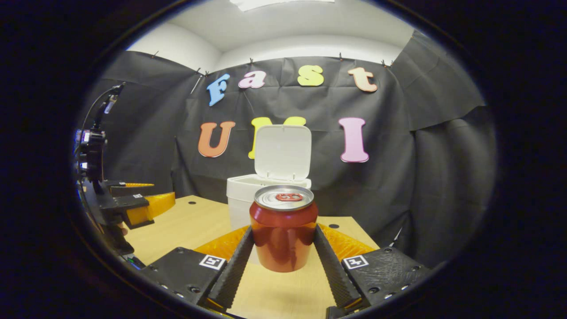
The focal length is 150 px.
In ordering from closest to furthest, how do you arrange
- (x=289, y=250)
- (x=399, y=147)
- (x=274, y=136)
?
1. (x=289, y=250)
2. (x=274, y=136)
3. (x=399, y=147)

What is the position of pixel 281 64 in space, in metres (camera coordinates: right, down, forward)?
(-0.023, -0.938, 0.886)

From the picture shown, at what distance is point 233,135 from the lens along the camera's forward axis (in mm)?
900

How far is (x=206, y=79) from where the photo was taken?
100.5 centimetres

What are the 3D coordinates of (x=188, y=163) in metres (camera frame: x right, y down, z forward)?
(-0.742, -0.003, 0.916)

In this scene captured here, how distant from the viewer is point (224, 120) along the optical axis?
0.925m

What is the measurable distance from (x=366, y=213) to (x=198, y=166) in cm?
120.1

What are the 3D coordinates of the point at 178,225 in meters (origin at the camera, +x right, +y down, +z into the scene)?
(-0.482, 0.319, 0.450)

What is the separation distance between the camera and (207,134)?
929 mm

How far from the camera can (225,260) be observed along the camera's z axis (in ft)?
0.197

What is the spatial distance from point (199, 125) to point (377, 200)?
1.403 metres

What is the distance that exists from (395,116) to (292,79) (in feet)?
2.561

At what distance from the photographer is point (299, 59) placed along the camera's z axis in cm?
85.7

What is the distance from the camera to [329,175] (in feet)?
2.476

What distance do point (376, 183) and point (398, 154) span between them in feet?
0.862

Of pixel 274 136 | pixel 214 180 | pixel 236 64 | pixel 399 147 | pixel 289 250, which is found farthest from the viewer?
pixel 236 64

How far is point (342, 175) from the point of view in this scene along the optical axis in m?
0.736

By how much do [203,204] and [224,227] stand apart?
13.59 inches

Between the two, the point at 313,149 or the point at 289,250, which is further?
the point at 313,149

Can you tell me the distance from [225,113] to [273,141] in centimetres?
69.8

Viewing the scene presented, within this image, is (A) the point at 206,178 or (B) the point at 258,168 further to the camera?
(A) the point at 206,178

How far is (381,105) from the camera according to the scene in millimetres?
678
